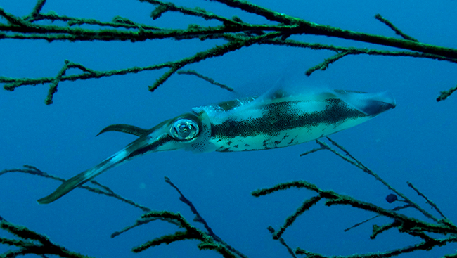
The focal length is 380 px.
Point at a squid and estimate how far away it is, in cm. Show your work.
Location: (243, 127)
Edge pixels: (38, 200), (392, 96)
Size in pixels = √((392 − 38)² + (200 − 96)²) = 369 px
Actual size ≈ 24.0 cm
Distance = focal length × actual size ÷ size in pixels = 380 × 24.0 ÷ 369 = 24.7 cm
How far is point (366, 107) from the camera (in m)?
0.271
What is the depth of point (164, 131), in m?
0.237
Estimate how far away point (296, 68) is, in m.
0.250
